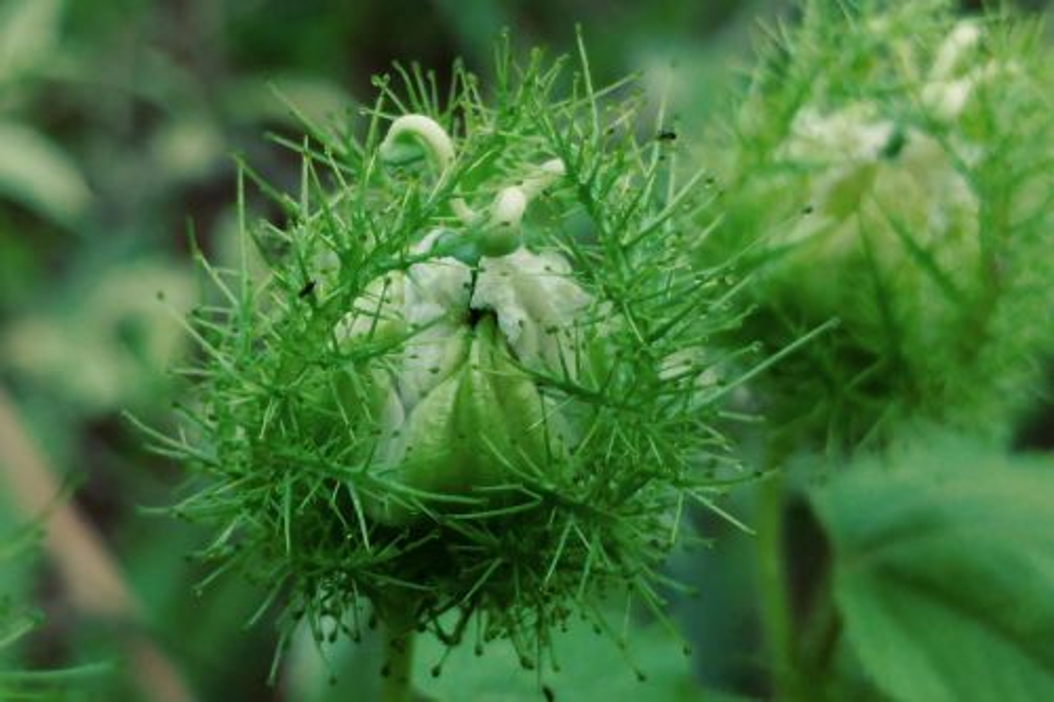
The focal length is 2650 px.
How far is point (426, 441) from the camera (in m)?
0.17
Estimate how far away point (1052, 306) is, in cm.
20.1
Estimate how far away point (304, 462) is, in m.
0.17
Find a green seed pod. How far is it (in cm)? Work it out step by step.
Pixel: (466, 369)
Edge pixels: (289, 618), (635, 104)
Size in pixels = √((635 − 289)² + (618 − 104)²) = 620 px
Real size ≈ 4.1 cm
Distance from the camera = focal length × real size / size in pixels = 2650 × 4.1 / 620 = 17.5 cm
